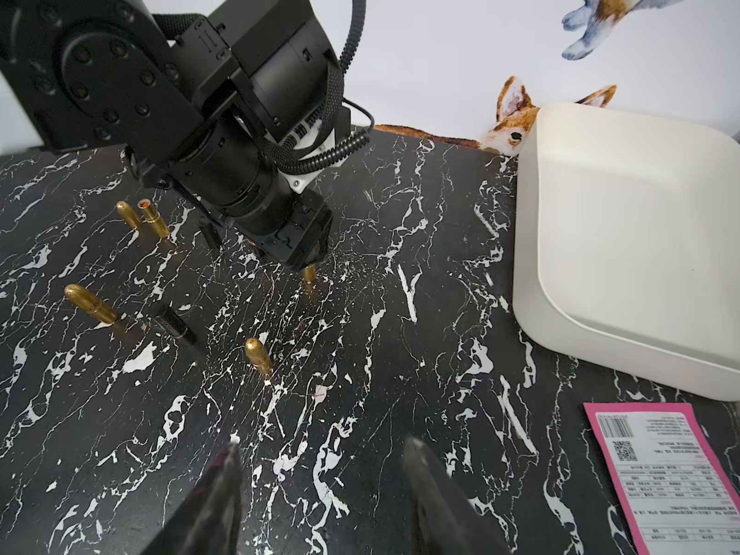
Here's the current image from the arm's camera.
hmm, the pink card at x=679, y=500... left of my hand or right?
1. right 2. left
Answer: 1
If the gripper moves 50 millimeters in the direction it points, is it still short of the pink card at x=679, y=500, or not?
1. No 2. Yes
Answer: 2
